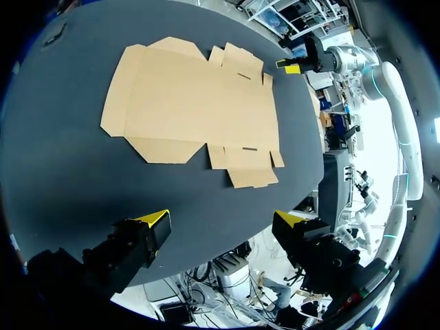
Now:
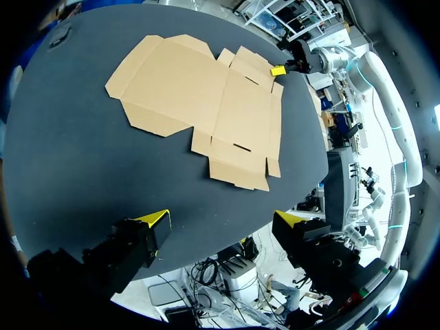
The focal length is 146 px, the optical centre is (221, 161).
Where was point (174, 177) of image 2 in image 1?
[174, 189]
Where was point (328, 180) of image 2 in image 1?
[323, 182]
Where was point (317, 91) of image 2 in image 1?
[316, 91]
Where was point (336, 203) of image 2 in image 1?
[329, 205]
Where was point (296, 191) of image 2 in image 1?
[291, 197]
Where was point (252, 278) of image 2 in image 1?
[245, 276]
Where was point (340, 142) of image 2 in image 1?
[337, 143]
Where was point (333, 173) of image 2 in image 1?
[328, 176]
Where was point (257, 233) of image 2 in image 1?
hidden
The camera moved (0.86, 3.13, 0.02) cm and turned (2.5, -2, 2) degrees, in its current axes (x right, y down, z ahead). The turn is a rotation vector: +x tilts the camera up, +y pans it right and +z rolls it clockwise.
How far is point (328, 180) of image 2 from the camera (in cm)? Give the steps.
In image 1: (323, 182)
Lens distortion: too large to triangulate
Estimated depth: about 99.4 cm
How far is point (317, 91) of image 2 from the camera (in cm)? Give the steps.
In image 1: (316, 91)
Lens distortion: too large to triangulate
Estimated depth: about 299.4 cm
